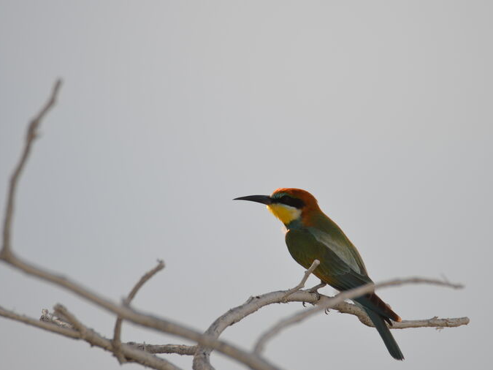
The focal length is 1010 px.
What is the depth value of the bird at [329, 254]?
1.032 m from the camera.
